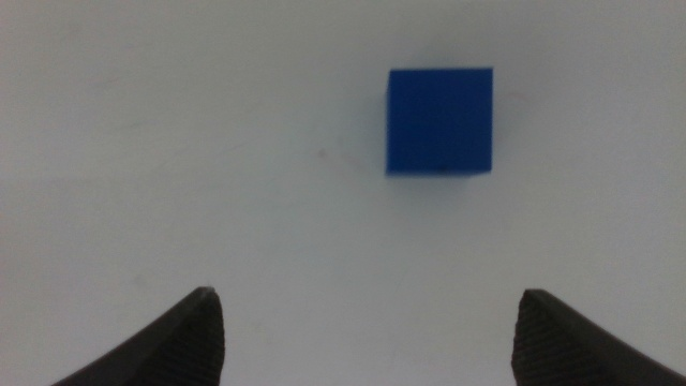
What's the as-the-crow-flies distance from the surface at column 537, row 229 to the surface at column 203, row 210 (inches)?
Roughly 8.0 in in a straight line.
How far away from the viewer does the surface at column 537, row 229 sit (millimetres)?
The camera is 286 mm from the surface at column 537, row 229.
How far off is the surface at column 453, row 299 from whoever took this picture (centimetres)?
The surface at column 453, row 299 sits about 28.9 cm away.
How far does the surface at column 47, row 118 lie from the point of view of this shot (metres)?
It's 0.310 m away.
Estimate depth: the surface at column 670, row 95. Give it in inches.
Close to 11.1 in.
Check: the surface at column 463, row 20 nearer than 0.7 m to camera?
Yes.
